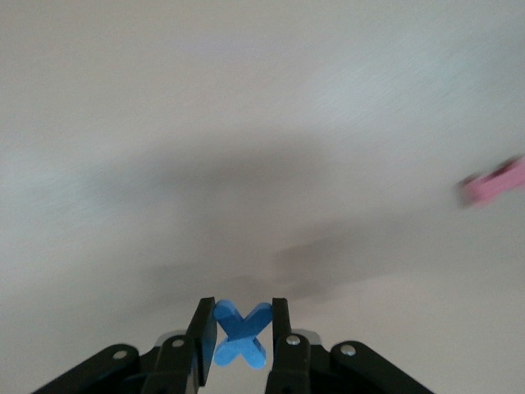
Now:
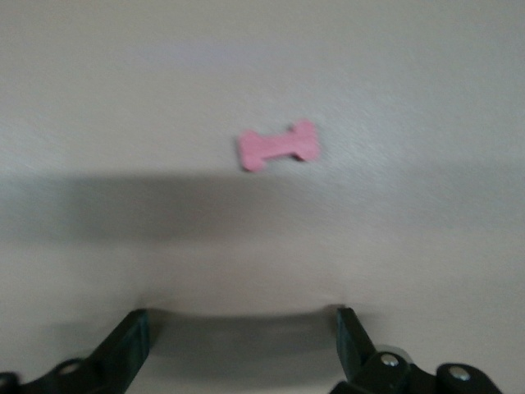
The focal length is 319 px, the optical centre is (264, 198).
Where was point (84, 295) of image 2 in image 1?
[333, 316]
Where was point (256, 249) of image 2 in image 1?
[453, 265]
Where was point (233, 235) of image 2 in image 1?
[434, 258]
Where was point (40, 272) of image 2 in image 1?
[302, 306]
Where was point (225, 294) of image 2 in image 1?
[433, 300]
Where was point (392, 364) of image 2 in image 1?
on the gripper
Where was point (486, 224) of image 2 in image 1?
out of view
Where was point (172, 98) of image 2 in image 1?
[374, 172]
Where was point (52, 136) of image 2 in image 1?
[294, 217]
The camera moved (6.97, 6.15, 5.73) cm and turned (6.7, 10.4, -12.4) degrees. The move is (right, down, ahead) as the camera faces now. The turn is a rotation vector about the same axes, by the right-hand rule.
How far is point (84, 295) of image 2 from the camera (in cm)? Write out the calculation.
Match in image 1: (333, 316)
Lens distortion: small
Without the rotation = (333, 316) rotated by (-6.7, -10.4, 12.4) degrees = (245, 365)
Parallax in x = 245 - 84 = 161 px
Pixels from centre = 245 - 264 = -19 px
Depth = (focal length * move right - pixels from centre * move ahead) / parallax = (319 * 6.97 - (-19) * 5.73) / 161 = (2223.43 - (-108.87)) / 161 = 2332.3 / 161 = 14.5 cm
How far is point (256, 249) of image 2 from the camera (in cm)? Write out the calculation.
Match in image 1: (453, 265)
Lens distortion: small
Without the rotation = (453, 265) rotated by (-6.7, -10.4, 12.4) degrees = (366, 330)
Parallax in x = 366 - 256 = 110 px
Pixels from centre = 366 - 264 = 102 px
Depth = (focal length * move right - pixels from centre * move ahead) / parallax = (319 * 6.97 - 102 * 5.73) / 110 = (2223.43 - 584.46) / 110 = 1638.97 / 110 = 14.9 cm
